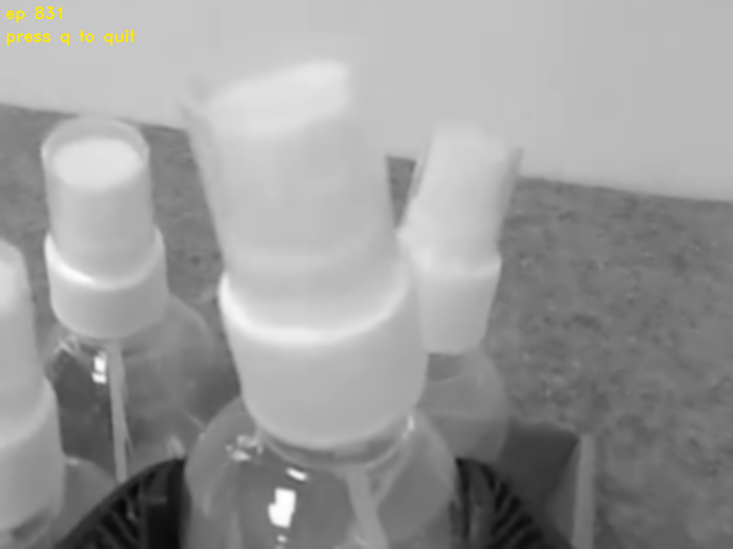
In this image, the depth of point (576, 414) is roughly 28.1 cm.
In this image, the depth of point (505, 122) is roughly 37.8 cm.
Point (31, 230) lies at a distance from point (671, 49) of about 28.5 cm.
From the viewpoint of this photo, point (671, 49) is 34.2 cm away.
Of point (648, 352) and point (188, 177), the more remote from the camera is point (188, 177).
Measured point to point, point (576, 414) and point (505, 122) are 15.4 cm apart.
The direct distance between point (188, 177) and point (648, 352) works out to 22.3 cm.
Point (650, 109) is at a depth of 36.0 cm.
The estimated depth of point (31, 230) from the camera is 35.8 cm.
